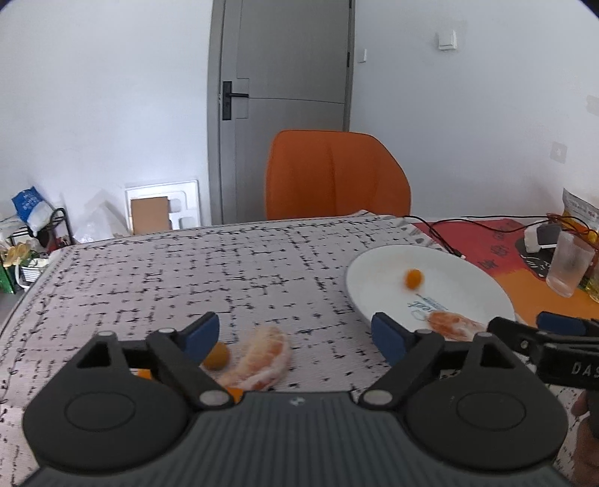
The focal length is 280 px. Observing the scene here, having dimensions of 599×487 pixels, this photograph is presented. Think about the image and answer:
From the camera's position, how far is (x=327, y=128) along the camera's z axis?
164.0cm

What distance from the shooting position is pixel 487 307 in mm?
273

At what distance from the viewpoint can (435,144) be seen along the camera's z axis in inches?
39.71

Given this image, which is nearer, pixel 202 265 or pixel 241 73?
pixel 202 265

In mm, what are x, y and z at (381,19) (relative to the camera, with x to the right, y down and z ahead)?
(460, -1267, 1081)

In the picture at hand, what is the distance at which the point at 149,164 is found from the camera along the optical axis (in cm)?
142.1

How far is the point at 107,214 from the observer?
1.318 metres

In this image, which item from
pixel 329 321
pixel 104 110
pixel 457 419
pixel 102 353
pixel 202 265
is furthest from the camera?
pixel 104 110

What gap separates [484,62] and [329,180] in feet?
2.429

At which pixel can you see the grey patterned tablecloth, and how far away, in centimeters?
(224, 270), 35.5 centimeters

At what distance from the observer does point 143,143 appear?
1.354 m

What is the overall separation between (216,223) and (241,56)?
1043mm

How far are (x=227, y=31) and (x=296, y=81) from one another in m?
0.524

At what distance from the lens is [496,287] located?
11.05 inches

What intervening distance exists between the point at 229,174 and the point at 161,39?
96.1cm

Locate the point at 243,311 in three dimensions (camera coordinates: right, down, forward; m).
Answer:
(-0.057, 0.064, 0.286)

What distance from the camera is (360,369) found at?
228mm

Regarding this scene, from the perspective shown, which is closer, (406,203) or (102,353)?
(102,353)

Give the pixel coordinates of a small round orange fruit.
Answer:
[216,356]
